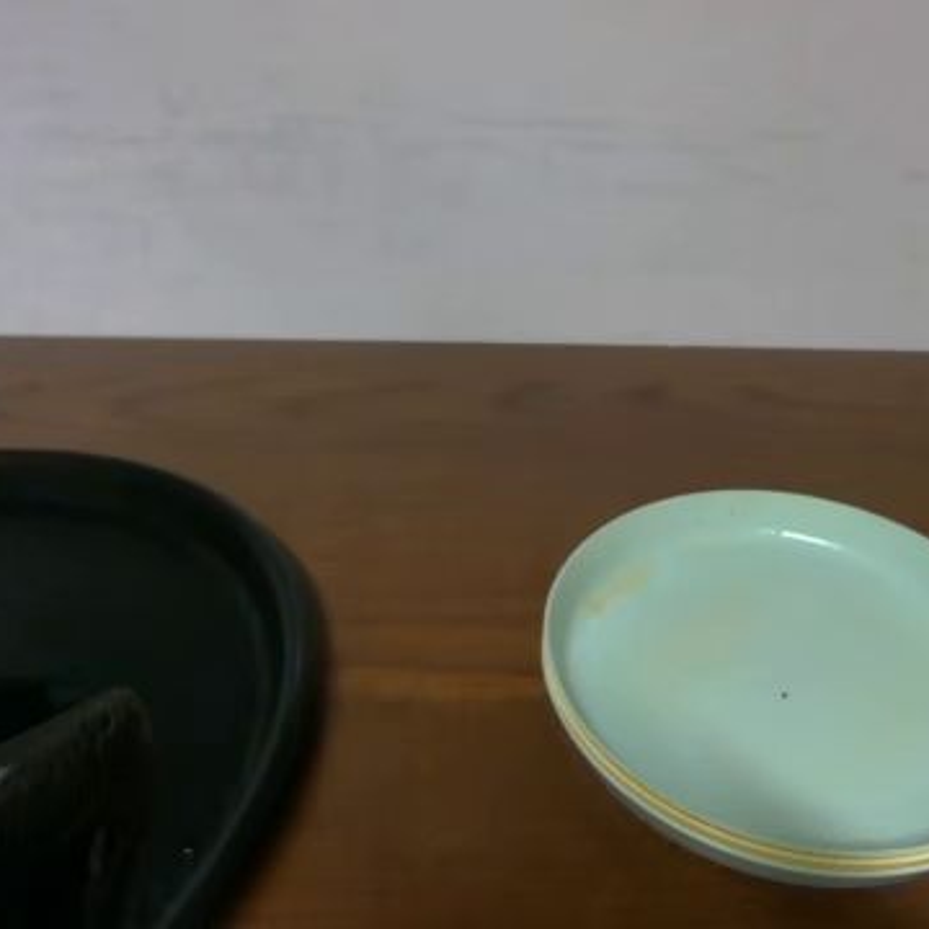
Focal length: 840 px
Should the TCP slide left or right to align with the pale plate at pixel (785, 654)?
right

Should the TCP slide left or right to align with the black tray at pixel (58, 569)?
left

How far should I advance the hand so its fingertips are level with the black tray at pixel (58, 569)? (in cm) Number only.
23.9

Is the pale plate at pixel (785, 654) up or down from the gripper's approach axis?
down

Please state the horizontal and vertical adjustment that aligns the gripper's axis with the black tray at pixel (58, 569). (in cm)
left 22.1; down 12.3

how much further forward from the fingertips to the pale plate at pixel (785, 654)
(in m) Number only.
0.188

